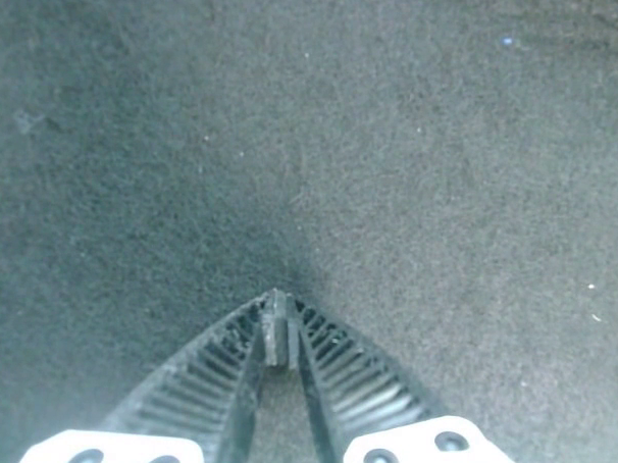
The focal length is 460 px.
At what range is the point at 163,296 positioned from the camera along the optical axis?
0.135m

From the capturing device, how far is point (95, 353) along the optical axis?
13.2cm

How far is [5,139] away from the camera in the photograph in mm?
140

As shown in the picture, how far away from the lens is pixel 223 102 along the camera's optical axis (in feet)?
0.496

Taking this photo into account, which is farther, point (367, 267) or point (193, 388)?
point (367, 267)

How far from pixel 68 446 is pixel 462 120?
136mm

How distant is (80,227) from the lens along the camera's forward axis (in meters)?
0.144

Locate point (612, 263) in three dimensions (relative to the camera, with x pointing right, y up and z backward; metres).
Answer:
(0.098, -0.010, -0.146)

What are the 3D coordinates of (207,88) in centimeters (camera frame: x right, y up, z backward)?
(-3.3, 4.6, -15.0)

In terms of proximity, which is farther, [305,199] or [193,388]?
[305,199]

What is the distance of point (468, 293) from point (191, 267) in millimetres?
89

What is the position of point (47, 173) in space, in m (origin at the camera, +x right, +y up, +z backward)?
(-0.079, 0.017, -0.143)

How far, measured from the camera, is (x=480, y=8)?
142 mm

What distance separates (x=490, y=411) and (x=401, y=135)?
0.093 metres

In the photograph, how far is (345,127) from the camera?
5.95 inches

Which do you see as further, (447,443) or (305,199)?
(305,199)

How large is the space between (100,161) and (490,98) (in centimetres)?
12.6

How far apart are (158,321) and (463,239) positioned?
97mm

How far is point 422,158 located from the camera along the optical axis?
151mm

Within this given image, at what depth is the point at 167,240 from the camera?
0.146 m

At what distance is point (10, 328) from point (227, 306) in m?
0.059
